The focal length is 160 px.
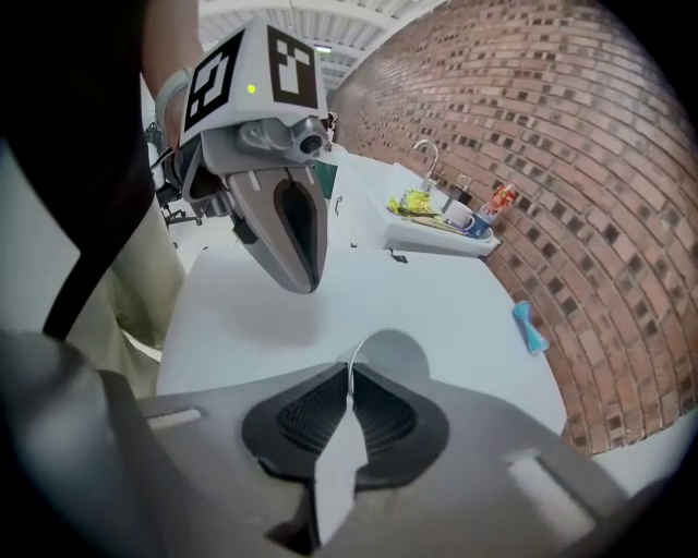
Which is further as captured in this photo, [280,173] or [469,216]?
[469,216]

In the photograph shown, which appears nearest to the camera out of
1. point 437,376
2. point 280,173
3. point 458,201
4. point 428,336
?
point 280,173

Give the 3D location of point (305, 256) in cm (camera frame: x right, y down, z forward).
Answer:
(-3.9, -2.0, 13.9)

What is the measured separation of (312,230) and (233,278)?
179 mm

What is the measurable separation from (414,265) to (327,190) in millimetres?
2238

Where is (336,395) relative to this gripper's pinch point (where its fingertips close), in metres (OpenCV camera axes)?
(-0.002, 0.020, -0.015)

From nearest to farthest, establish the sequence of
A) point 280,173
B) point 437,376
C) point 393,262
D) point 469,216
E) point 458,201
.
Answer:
point 280,173
point 437,376
point 393,262
point 469,216
point 458,201

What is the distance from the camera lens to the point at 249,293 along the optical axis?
219 mm

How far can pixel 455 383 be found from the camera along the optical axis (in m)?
0.200

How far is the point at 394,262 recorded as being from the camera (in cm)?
35.0

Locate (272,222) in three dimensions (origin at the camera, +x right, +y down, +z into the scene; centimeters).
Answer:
(-5.3, -3.8, 10.1)

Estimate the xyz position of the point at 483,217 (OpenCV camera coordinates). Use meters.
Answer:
(0.462, -0.217, 0.461)

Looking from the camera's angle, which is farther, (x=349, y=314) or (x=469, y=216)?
(x=469, y=216)

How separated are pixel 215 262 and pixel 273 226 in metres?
0.225

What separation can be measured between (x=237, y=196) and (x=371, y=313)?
222 mm

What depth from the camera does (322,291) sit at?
255 millimetres

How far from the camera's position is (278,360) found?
0.573 ft

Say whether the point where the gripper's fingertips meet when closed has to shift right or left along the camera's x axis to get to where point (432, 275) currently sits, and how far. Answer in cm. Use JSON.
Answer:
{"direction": "right", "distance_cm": 19.6}

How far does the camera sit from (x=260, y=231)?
9.6 centimetres

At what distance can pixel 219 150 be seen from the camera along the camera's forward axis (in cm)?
6.7

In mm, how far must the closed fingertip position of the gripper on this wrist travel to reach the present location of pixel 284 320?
130

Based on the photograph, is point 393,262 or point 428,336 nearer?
point 428,336

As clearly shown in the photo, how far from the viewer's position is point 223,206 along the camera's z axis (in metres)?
0.113

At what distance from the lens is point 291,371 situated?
17.0 centimetres

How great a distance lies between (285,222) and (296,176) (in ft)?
0.152

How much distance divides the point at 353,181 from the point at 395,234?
39.4 cm

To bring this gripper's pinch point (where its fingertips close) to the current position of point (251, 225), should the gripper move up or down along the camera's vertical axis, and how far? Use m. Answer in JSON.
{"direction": "up", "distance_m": 0.088}
